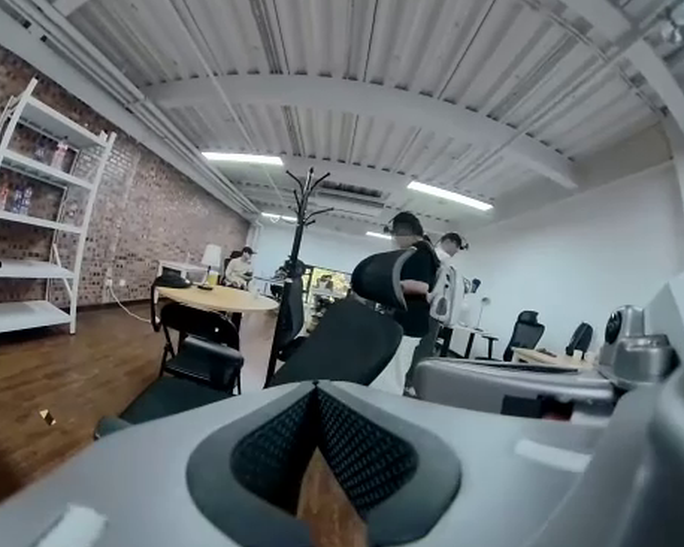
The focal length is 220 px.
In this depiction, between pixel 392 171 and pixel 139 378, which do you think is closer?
pixel 139 378

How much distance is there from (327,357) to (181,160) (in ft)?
13.476

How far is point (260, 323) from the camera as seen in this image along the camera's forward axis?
12.786 feet

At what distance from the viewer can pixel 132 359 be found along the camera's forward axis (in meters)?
1.387

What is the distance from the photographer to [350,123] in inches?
103.11

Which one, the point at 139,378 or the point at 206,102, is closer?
the point at 139,378

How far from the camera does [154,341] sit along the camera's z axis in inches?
73.40

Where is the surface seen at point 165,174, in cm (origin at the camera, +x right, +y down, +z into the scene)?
(-277.9, -162.8, 277.3)

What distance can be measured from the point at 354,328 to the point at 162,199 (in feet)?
12.722

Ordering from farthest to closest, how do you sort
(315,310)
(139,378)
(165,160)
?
(315,310) > (165,160) > (139,378)

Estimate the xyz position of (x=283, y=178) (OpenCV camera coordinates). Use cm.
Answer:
(-117.5, -196.2, 430.2)

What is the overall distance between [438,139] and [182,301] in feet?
10.710

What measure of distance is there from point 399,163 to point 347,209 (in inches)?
65.85

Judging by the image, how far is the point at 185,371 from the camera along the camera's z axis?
98.0cm

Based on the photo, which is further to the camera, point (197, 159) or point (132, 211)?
point (197, 159)

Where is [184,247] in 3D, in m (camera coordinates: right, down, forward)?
(-2.980, -0.515, 3.646)

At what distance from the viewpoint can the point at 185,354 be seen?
3.731 ft

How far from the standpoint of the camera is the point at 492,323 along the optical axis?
3.560m

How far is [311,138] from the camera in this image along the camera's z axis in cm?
306.5

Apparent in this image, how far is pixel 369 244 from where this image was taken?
17.724 ft

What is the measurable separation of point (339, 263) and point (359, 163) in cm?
243.8

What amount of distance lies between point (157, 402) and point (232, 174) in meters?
4.990

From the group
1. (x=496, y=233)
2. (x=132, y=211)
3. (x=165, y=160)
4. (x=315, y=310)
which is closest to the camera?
(x=132, y=211)
